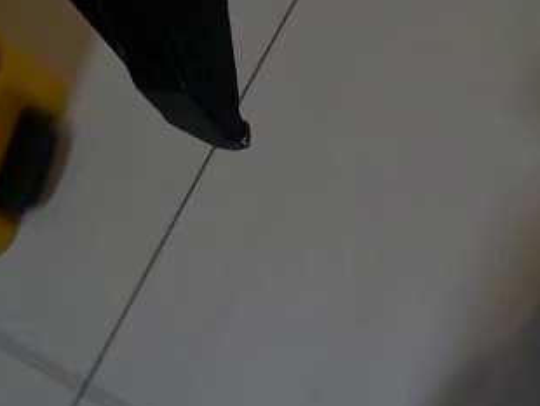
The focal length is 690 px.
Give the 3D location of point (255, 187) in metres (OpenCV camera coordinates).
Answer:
(-0.011, -0.014, 0.652)

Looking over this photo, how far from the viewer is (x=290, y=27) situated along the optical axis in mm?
678

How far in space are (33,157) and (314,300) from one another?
287 mm

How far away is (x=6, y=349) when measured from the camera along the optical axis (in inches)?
26.49

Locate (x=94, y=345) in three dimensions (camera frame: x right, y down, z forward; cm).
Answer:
(-15.5, 13.0, 65.4)

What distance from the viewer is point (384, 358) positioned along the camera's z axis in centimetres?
58.6

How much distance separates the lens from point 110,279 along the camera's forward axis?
0.665m

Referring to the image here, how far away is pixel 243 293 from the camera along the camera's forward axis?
63.2cm

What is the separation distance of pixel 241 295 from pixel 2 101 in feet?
0.861

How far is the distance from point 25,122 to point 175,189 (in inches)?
5.68

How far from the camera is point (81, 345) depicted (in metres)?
0.657

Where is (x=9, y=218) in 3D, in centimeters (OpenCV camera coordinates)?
(-23.9, 1.6, 69.1)

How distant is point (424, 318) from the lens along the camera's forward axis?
23.01 inches

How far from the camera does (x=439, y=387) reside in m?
0.566

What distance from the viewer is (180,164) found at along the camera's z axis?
0.675 m

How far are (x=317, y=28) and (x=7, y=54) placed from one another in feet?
0.890
